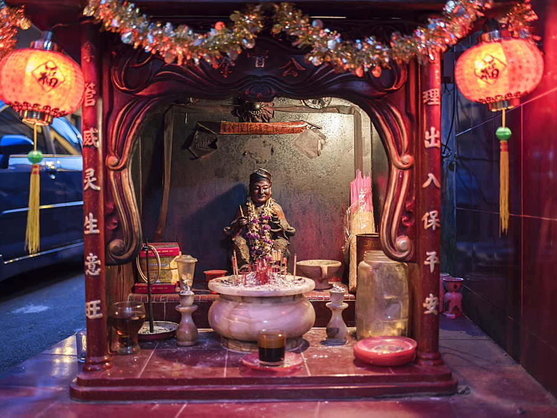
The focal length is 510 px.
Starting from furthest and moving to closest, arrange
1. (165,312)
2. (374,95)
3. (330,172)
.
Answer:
(330,172) > (165,312) > (374,95)

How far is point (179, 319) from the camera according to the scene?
15.2ft

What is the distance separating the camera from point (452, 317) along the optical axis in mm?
5073

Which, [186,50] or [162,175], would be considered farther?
[162,175]

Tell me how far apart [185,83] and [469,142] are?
285 centimetres

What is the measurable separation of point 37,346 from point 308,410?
289cm

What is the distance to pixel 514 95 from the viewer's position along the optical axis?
10.2 ft

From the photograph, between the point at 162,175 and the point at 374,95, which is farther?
the point at 162,175

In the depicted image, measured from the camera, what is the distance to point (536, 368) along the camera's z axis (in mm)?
3475

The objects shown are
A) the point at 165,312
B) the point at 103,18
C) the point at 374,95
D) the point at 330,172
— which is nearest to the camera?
the point at 103,18

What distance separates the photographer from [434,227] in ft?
11.2

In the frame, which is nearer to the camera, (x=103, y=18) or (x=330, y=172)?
(x=103, y=18)

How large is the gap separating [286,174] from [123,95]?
229 cm

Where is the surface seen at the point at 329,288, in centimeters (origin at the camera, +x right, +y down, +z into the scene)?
(49, 76, 489)

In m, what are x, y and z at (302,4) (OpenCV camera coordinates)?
(0.15, -1.26, 3.16)

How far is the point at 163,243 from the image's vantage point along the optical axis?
16.2 feet

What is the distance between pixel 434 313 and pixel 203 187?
2805 millimetres

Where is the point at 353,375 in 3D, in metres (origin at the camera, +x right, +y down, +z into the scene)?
(0.48, 1.07, 3.29)

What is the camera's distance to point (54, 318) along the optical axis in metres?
5.76

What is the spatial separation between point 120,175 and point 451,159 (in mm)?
3667

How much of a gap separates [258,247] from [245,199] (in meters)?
0.78

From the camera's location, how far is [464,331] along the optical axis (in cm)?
464

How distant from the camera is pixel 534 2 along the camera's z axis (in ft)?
10.9
